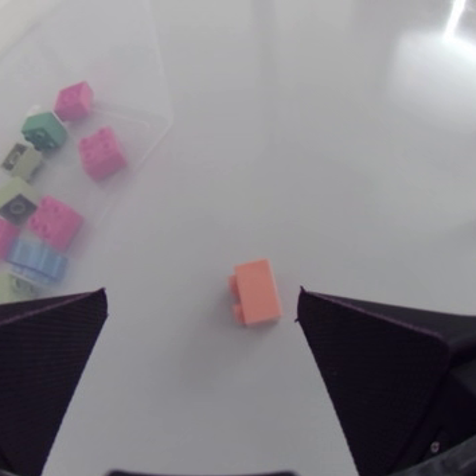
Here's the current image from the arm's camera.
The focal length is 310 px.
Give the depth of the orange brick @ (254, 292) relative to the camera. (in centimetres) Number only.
14.9
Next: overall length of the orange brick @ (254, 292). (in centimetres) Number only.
3.3
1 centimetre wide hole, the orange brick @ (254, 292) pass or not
no
